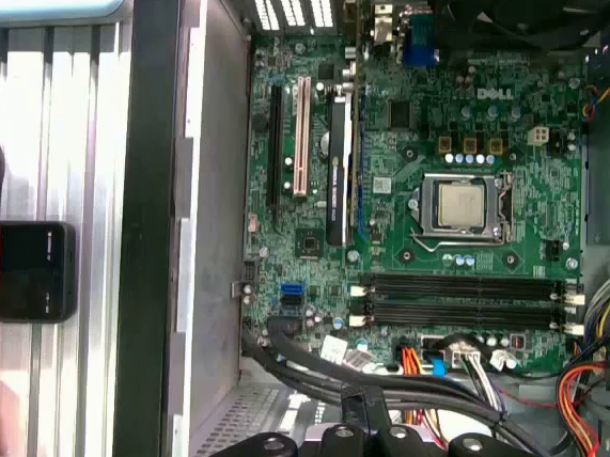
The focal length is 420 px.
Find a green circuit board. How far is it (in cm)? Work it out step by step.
Location: (458, 116)
Endpoints: (248, 194), (580, 211)
Span in the image = sqrt((580 - 248)^2 + (211 - 194)^2) = 332 px
Real span ≈ 24.2 cm
Distance from the camera = focal length * real span / span in the image = 420 * 24.2 / 332 = 30.6 cm
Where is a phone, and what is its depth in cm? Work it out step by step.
Location: (33, 250)
Endpoints: (35, 222), (35, 320)
Span in the image = 320 - 222 = 98 px
Real span ≈ 7.4 cm
Distance from the camera = focal length * real span / span in the image = 420 * 7.4 / 98 = 31.7 cm
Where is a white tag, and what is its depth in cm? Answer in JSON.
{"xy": [332, 351], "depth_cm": 30.4}
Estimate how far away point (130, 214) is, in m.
0.160
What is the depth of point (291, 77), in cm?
31.8
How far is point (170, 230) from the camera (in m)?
0.161
